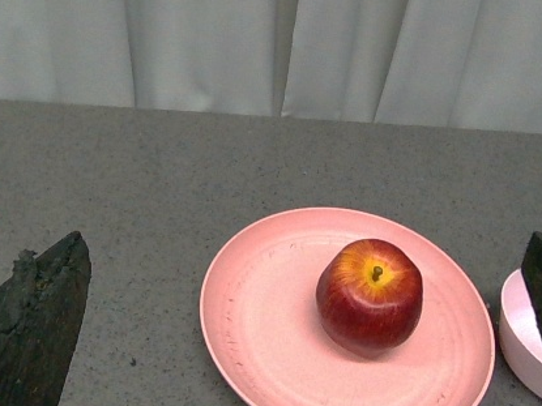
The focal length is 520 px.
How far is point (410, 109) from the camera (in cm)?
69.3
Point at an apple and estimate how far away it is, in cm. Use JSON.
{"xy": [367, 295], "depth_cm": 36.5}
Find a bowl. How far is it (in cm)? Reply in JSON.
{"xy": [521, 345], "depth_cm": 36.9}
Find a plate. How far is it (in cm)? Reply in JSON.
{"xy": [345, 401], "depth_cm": 36.8}
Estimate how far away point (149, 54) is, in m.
0.675
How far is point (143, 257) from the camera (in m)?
0.479
